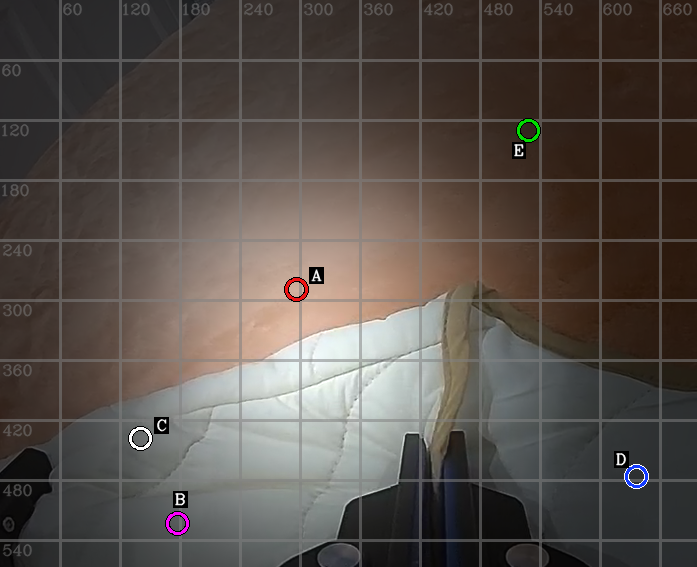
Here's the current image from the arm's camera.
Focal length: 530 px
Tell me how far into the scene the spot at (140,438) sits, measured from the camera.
0.152m.
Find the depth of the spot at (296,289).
0.176m.
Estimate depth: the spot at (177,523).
0.124m.
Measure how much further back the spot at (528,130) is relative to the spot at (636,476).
0.098m.
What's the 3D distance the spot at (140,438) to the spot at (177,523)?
0.037m.
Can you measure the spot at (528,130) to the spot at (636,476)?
0.138m.
